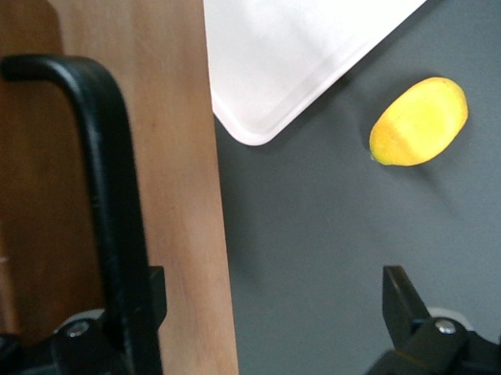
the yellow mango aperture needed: 2 inches
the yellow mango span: 3 inches
